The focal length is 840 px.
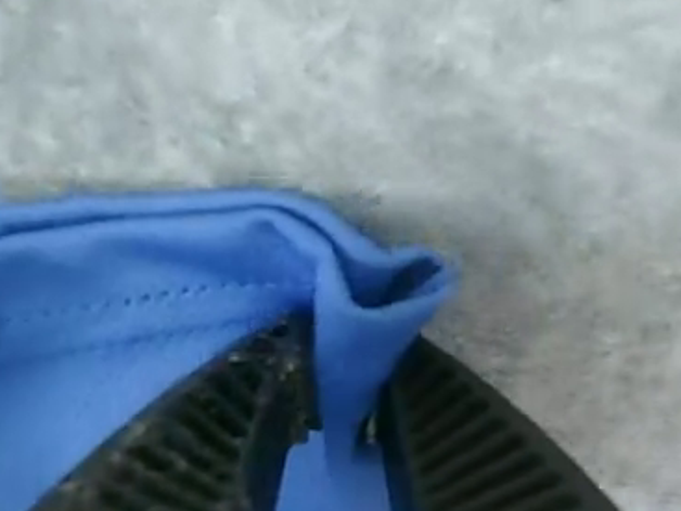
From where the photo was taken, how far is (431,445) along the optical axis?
10.3 centimetres

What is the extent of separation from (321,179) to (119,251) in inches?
1.14

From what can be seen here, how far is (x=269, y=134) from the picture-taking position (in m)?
0.109

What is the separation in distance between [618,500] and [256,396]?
0.068 metres

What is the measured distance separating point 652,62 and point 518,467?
0.050 m

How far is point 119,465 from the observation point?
3.82 inches

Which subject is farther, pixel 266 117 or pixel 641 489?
pixel 641 489

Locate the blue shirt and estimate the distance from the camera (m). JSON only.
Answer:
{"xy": [58, 309], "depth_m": 0.120}

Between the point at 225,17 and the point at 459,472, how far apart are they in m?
0.060

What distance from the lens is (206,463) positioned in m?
0.099

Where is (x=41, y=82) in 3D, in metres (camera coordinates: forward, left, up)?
(0.108, 0.038, 0.022)

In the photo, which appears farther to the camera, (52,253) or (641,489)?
(641,489)

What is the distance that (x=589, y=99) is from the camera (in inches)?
3.98

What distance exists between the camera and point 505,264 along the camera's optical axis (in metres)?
0.116

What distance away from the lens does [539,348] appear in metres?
0.124

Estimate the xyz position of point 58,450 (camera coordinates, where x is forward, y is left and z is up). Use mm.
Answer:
(130, 42, -29)

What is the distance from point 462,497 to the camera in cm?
9.5
